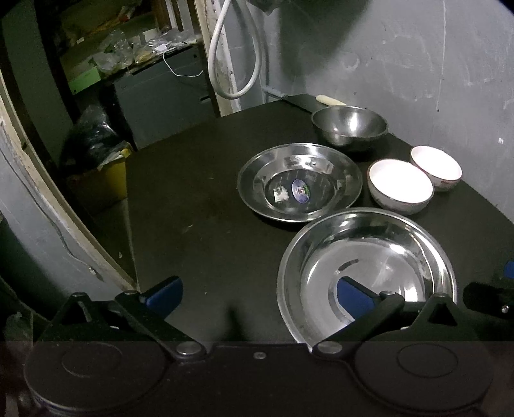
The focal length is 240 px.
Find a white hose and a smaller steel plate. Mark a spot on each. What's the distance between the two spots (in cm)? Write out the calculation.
White hose: pixel (212, 60), depth ≈ 51.5 cm
Smaller steel plate: pixel (299, 181), depth ≈ 31.9 cm
Offset in the image plane ≈ 40.8 cm
Depth offset = 51.5 - 31.9 = 19.6 cm
Total distance = sqrt(offset in the image plane^2 + depth offset^2) = sqrt(40.8^2 + 19.6^2) = 45.3 cm
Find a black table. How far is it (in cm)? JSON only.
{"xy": [199, 205], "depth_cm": 31.6}
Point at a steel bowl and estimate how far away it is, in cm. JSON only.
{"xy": [349, 127], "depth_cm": 36.8}
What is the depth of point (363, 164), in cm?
33.3
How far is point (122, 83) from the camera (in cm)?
79.2
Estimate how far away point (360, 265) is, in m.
0.212
